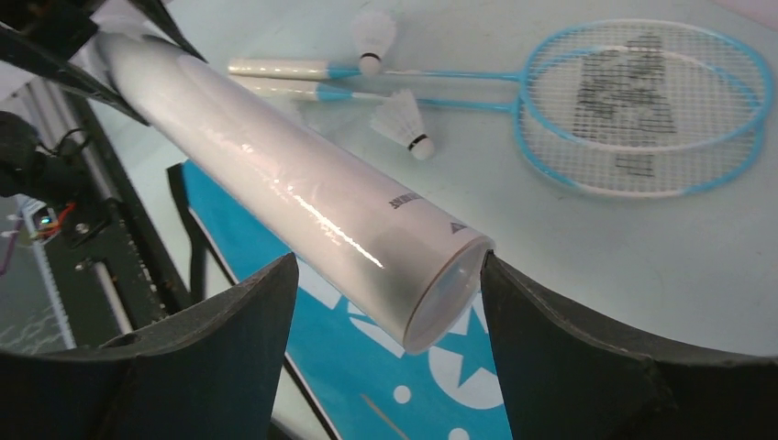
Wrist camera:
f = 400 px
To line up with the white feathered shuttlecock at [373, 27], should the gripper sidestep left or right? left
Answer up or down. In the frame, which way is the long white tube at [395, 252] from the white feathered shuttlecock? down
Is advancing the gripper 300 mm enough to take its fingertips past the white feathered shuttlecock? No
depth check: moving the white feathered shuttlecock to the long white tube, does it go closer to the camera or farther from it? closer
